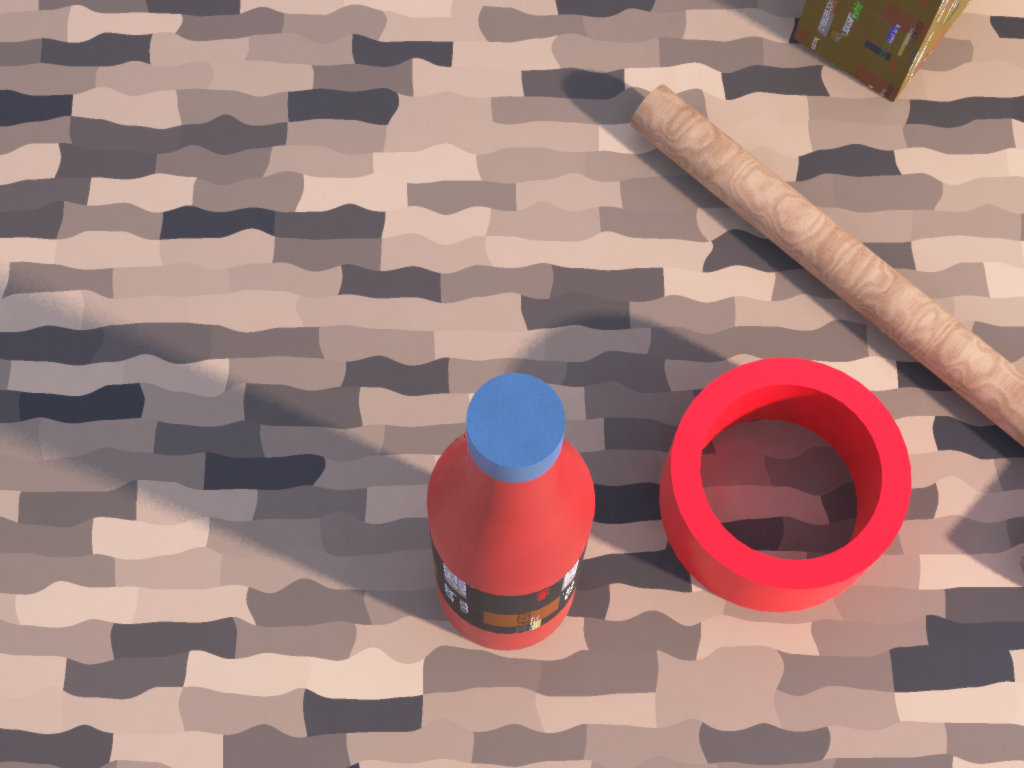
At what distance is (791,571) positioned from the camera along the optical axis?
667 millimetres

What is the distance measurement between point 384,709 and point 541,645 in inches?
2.84

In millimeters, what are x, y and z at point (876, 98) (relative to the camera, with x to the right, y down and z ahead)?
(177, -138, 793)

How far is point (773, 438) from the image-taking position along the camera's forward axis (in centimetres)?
73.6

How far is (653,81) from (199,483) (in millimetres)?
290

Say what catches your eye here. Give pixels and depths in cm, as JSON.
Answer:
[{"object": "bottle", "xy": [509, 516], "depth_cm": 54.0}]

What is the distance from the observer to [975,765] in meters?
0.690

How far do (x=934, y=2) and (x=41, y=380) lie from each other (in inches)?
16.91

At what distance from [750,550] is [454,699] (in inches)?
5.56

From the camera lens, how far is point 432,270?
2.492 ft

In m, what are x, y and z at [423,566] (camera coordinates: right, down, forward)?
(-0.039, 0.080, 0.714)

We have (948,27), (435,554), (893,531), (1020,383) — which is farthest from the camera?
(948,27)

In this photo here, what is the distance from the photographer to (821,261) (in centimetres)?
74.1

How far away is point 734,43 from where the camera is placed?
2.629 ft

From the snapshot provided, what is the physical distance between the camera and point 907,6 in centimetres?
72.5

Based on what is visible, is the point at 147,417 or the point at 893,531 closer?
the point at 893,531

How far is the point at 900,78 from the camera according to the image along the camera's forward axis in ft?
2.532
